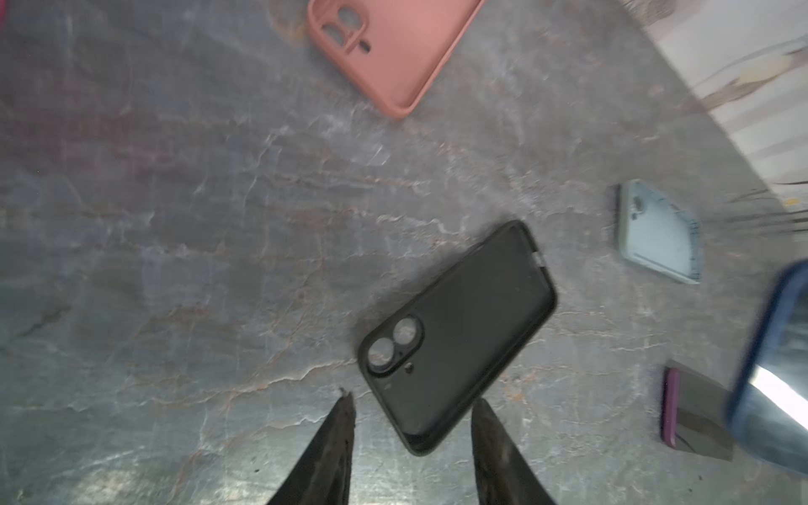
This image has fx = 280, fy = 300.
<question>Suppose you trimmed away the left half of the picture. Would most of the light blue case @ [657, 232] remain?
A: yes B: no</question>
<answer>A</answer>
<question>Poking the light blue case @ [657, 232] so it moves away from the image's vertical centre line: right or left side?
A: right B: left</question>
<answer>B</answer>
